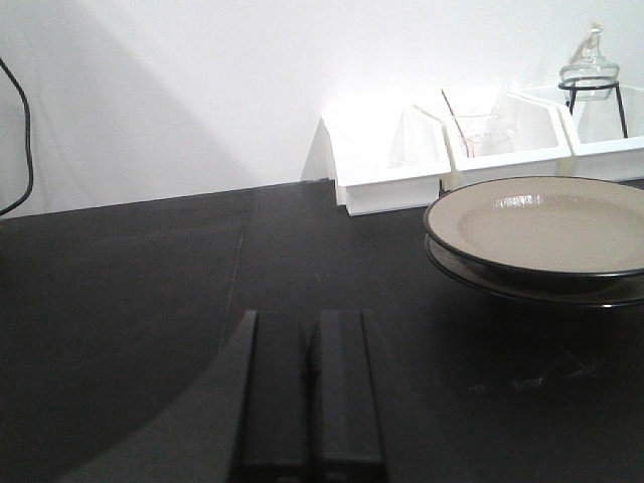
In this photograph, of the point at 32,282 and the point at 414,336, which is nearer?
the point at 414,336

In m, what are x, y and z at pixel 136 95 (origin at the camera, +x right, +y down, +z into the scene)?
(-0.288, -0.210, 0.842)

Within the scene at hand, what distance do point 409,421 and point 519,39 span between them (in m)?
0.89

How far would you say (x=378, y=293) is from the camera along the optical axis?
507mm

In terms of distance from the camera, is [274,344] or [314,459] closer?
[314,459]

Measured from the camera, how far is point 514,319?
43.5 cm

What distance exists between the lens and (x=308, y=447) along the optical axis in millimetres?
75

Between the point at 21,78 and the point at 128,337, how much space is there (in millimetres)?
563

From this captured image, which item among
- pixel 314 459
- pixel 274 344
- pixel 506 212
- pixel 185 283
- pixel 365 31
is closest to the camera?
pixel 314 459

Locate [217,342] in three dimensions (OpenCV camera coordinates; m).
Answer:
(-0.083, 0.113, 0.461)

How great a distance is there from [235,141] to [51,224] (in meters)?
0.34

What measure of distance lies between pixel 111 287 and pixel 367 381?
566mm

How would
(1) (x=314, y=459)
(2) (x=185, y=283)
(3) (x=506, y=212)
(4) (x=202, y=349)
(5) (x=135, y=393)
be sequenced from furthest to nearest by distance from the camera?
(2) (x=185, y=283), (3) (x=506, y=212), (4) (x=202, y=349), (5) (x=135, y=393), (1) (x=314, y=459)

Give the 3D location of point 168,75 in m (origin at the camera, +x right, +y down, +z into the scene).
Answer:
(-0.232, -0.240, 0.834)

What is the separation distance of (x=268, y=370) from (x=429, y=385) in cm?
30.8

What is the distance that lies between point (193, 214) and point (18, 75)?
1.206ft

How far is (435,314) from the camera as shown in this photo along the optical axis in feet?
1.50

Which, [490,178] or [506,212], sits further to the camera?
[490,178]

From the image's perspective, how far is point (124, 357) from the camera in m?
0.46

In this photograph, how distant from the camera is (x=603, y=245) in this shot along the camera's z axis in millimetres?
437

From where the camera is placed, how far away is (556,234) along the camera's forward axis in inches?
18.34

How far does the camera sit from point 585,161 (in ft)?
2.26

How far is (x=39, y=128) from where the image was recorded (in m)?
0.85
